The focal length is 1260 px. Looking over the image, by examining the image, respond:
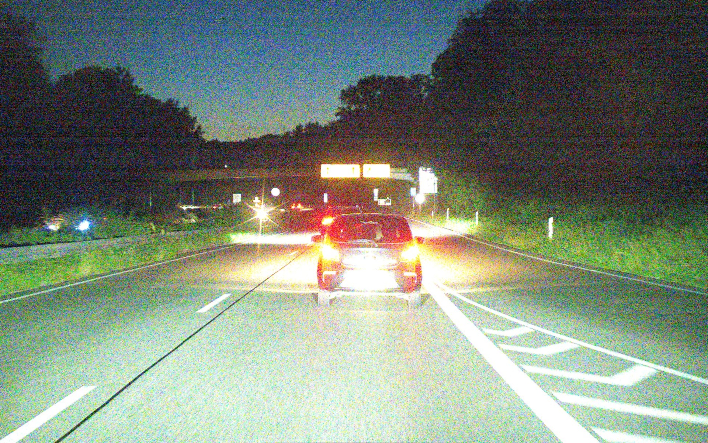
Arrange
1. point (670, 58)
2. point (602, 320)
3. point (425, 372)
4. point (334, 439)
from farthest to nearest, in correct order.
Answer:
point (670, 58), point (602, 320), point (425, 372), point (334, 439)

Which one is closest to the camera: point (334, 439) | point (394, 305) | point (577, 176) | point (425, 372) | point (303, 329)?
point (334, 439)

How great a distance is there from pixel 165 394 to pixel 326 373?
1.92 metres

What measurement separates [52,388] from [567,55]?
3351 centimetres

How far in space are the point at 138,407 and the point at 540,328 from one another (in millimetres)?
8241

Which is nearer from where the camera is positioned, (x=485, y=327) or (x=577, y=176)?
(x=485, y=327)

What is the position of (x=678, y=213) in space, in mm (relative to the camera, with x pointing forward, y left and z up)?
(38224, -9878, 118)

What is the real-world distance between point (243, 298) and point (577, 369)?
9829mm

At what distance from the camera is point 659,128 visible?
3765 centimetres

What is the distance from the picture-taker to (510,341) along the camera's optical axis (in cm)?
1524

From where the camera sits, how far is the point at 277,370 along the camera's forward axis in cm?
1205

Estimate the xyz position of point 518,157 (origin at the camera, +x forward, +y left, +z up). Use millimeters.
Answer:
(64746, -8548, 3028)

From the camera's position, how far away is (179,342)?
47.1 ft

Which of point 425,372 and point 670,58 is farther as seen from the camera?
point 670,58

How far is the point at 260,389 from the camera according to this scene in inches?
425

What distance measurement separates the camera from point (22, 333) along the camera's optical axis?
15.5 m

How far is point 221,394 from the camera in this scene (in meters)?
10.4

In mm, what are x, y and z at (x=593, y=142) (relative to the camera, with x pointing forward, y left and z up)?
(42196, -8060, 2474)

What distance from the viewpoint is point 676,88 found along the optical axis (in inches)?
1176

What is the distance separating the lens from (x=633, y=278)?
27.0 m

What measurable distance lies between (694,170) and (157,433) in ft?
101

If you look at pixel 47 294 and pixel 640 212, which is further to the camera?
pixel 640 212

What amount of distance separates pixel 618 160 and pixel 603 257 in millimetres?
15585
